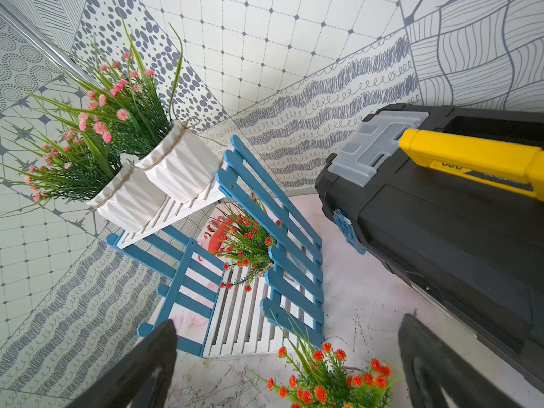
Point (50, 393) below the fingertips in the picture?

yes

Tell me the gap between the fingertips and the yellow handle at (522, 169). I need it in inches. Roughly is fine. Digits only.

7

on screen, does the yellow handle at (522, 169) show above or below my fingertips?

above

